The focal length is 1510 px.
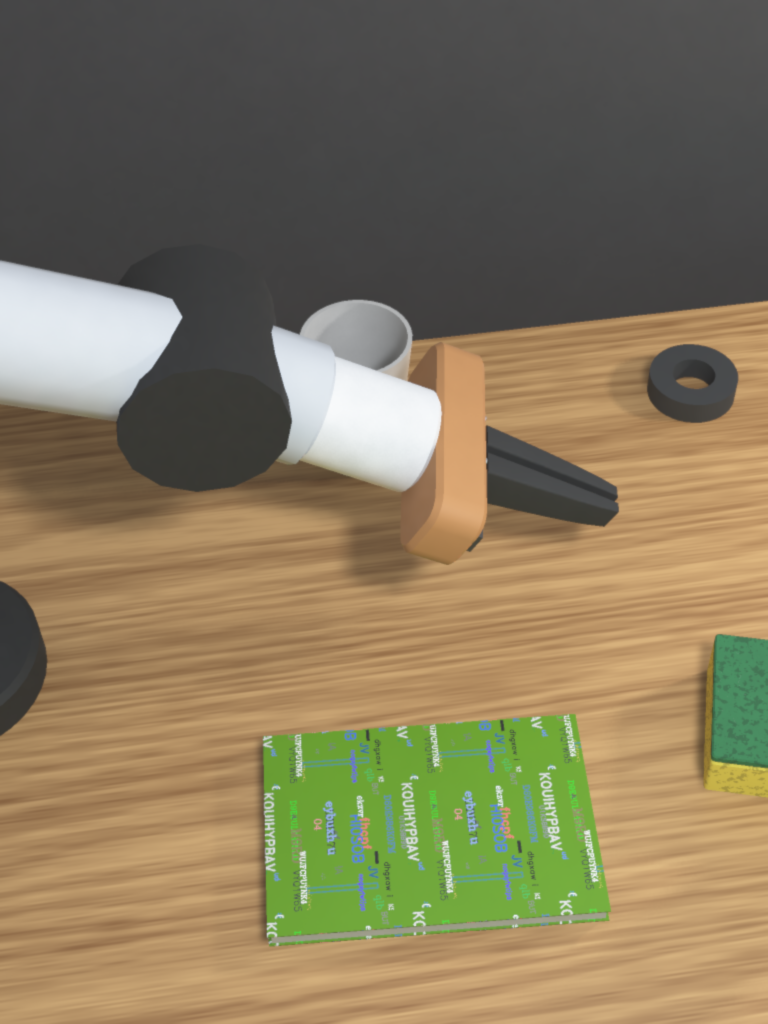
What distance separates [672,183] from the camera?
1.393 meters

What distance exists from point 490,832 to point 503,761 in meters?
0.050

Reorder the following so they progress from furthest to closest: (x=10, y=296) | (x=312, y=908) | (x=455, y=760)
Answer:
1. (x=455, y=760)
2. (x=312, y=908)
3. (x=10, y=296)

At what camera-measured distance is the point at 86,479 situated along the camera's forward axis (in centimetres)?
110.5

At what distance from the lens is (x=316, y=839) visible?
895 millimetres

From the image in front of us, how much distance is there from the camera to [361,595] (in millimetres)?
1029

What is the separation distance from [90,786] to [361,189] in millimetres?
639

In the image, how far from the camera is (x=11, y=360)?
2.529 feet

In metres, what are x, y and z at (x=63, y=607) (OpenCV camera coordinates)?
(-0.219, 0.065, 1.028)

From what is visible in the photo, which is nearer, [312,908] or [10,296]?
[10,296]

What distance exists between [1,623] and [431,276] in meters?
0.621

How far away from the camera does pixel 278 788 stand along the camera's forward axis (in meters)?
0.918

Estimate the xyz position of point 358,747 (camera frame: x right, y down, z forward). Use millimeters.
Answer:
(-16, 146, 936)

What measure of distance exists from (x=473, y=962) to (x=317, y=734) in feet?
0.566

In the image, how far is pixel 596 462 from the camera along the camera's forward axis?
110.5cm

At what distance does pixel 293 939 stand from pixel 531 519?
0.353 metres

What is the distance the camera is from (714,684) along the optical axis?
92.9 cm

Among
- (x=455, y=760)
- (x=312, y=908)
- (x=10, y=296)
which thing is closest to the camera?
(x=10, y=296)

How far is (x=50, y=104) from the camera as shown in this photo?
4.074 ft

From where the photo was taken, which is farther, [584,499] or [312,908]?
[584,499]

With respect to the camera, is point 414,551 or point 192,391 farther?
point 414,551

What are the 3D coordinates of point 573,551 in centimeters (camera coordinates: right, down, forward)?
(13.2, 2.8, 105.0)

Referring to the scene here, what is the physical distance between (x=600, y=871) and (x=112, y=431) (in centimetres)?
50.0
